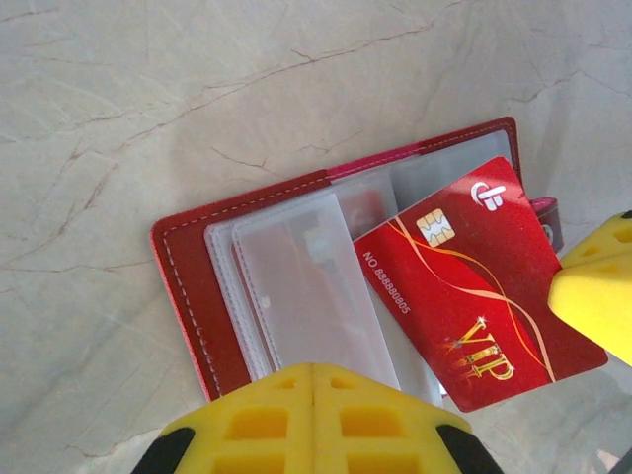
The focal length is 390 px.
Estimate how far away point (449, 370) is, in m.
0.140
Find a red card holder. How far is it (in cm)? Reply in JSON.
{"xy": [179, 244], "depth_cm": 10.7}
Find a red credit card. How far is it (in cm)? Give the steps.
Position in the image: (461, 267)
Endpoints: (406, 333), (556, 257)
Size in the image = √((556 − 406)² + (333 − 257)²) = 168 px
True size ≈ 5.3 cm
Distance from the camera = focal length × true size ÷ size in the image = 390 × 5.3 ÷ 168 = 12.3 cm
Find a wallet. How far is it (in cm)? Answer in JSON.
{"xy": [271, 293], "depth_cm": 11.3}
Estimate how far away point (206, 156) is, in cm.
11.1
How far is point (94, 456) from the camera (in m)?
0.099
